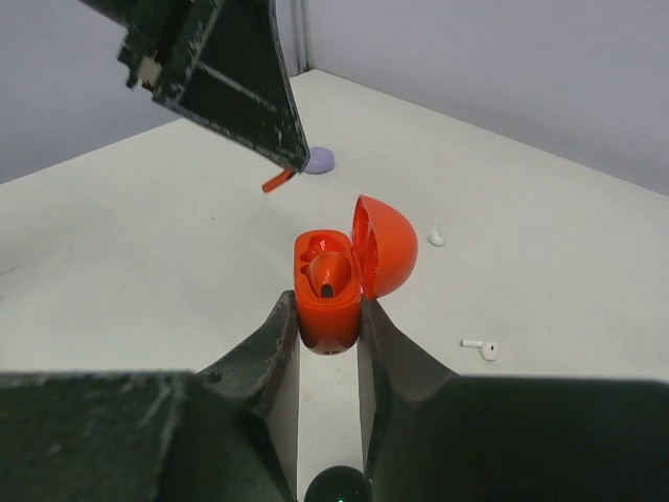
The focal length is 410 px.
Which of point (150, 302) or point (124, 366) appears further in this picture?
point (150, 302)

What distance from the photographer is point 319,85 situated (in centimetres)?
79.9

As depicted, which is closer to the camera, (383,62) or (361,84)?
(383,62)

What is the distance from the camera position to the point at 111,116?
70.8 cm

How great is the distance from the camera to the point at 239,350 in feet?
0.30

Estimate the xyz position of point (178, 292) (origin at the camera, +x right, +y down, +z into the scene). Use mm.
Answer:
(-161, 39, 414)

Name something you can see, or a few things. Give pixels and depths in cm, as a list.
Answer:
- red charging case (329, 303): 11.8 cm
- lid (389, 246): 12.0 cm
- seated bud (326, 274): 12.7 cm

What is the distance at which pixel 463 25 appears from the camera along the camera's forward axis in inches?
23.97

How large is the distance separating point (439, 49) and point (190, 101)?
59.2 cm

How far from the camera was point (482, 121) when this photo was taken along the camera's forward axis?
66.4cm

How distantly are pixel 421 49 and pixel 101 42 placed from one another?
521mm

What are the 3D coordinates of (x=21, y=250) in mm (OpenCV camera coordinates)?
(-367, -4, 469)

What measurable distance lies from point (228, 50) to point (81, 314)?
331mm

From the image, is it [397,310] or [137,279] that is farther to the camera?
[137,279]

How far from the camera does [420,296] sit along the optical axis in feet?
1.31

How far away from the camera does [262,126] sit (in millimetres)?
210

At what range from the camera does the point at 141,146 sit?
2.100ft

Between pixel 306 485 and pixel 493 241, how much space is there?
0.32 m
